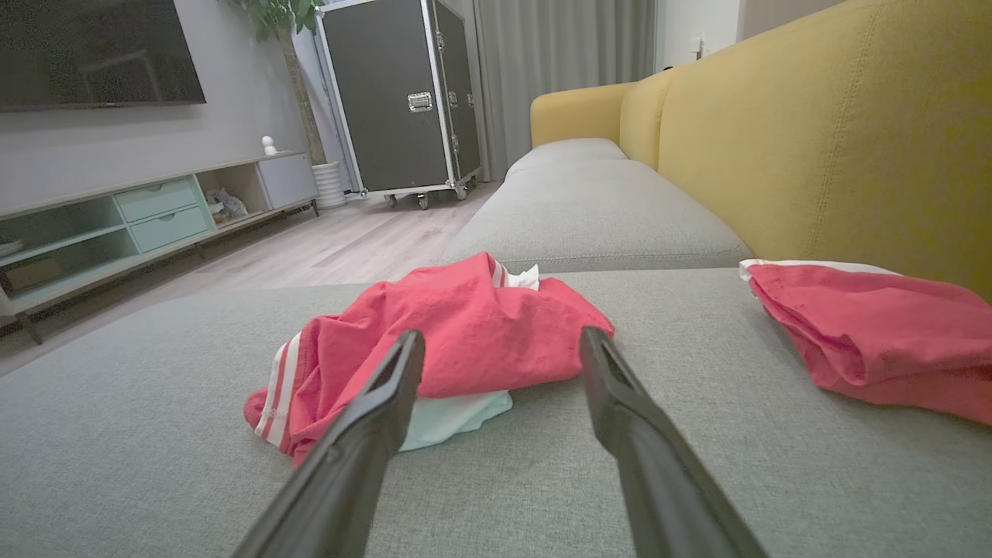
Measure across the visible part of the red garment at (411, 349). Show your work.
Actual span ≈ 25.3 cm
Opposite edges: (246, 403), (579, 296)
Span in pixels = √((579 − 246)² + (403 − 296)²) = 350 px
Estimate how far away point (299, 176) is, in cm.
277.4
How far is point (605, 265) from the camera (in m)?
0.62
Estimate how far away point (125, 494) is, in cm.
23.0
